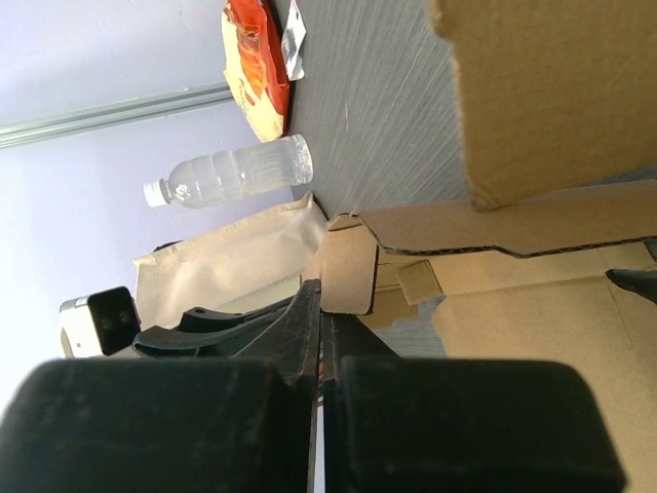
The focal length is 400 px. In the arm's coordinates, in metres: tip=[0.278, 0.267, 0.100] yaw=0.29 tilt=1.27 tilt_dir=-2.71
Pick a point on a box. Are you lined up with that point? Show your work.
Box: pixel (518, 269)
Spot straight below the gripper: (524, 238)
Error right in the picture ≈ 0.008 m
Error up in the picture ≈ -0.011 m
Picture right, in the arm's axes = (cos(yaw), sin(yaw)) = (cos(0.29), sin(0.29)) = (0.958, 0.286)
Picture up, in the arm's axes = (-sin(yaw), cos(yaw)) = (-0.286, 0.958)
Move = error right × picture right + error up × picture up = 0.008 × (0.958, 0.286) + (-0.011) × (-0.286, 0.958) = (0.011, -0.008) m
New position = tip + move = (0.278, 0.267) + (0.011, -0.008) = (0.289, 0.259) m
Length of the move = √(0.011² + (-0.008)²) = 0.014 m
Lined up (within 0.02 m)? 0.014 < 0.02, so yes
